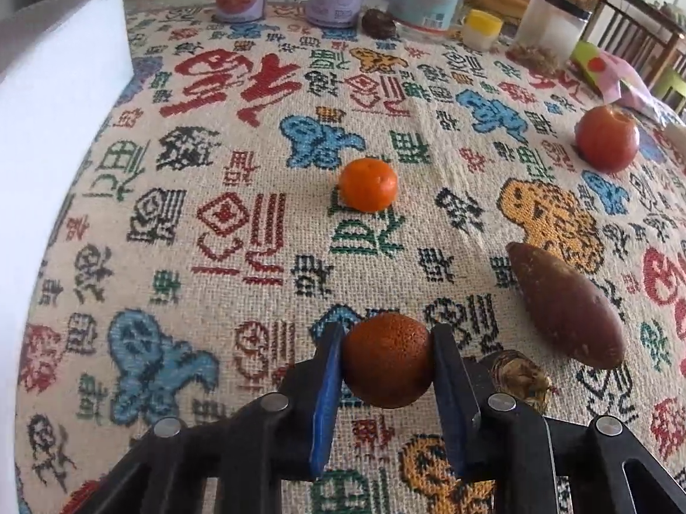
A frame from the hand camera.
Prompt: Compared with panning left, does panning the camera right carry more or less chance of the pomegranate blocking the middle of the view?
Response: more

Prompt: If this image were projected onto a thin translucent screen, which side of the sweet potato would the rough brown-orange fruit at 387,358 seem to be on, left or right, to someone standing beside the projector?
Response: left

Prompt: Does the sweet potato fall short of being as far from the camera as the pomegranate?
Response: yes

Prompt: If you swept your eyes down from the top edge of the picture, which of the sweet potato or the tangerine at 369,184 would you come to first?
Response: the tangerine

Prompt: If someone at the camera is told to take the rightmost of the two, which do they pick, the pomegranate or the rough brown-orange fruit at 387,358?
Response: the pomegranate

Prompt: At a constant speed, which of the rough brown-orange fruit at 387,358 or the tangerine at 369,184 would the camera reach later if heading straight for it?
Response: the tangerine

